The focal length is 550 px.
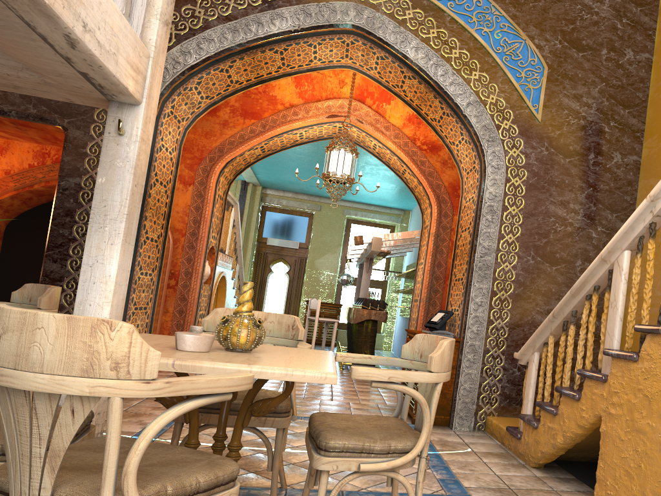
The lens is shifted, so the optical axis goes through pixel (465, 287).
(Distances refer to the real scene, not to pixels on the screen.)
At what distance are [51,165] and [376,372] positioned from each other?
27.7 feet

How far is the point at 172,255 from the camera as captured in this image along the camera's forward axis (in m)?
8.64

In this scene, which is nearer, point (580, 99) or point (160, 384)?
point (160, 384)

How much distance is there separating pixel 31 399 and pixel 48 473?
117 inches

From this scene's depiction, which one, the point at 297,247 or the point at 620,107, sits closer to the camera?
the point at 620,107

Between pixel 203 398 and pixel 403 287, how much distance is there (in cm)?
1494

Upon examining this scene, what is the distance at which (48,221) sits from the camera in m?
8.94

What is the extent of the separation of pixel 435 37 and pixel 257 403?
524 cm

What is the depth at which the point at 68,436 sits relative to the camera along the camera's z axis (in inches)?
61.1

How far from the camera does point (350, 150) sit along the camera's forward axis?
834 centimetres

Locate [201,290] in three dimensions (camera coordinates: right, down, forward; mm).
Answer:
(-4247, 57, 8915)

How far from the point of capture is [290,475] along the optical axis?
4.03 meters

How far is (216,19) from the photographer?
5871 millimetres

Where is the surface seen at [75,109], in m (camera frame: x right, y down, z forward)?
(-3.93, -1.79, 5.53)

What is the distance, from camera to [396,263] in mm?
17279

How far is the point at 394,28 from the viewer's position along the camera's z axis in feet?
20.4

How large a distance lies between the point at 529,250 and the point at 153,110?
4.17 m

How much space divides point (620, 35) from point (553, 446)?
5285 millimetres

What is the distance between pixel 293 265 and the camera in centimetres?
1677

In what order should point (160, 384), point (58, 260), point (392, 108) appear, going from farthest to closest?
point (392, 108) → point (58, 260) → point (160, 384)

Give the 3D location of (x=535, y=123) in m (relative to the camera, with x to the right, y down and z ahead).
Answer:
(0.85, -2.00, 6.73)

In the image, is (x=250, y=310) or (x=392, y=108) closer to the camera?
(x=250, y=310)

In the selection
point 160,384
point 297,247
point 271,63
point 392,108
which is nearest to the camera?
point 160,384
